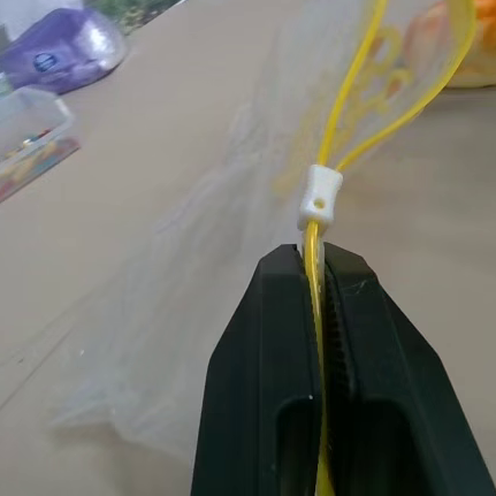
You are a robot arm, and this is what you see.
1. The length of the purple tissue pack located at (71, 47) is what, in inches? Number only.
5.2
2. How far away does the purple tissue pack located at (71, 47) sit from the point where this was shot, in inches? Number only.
20.0
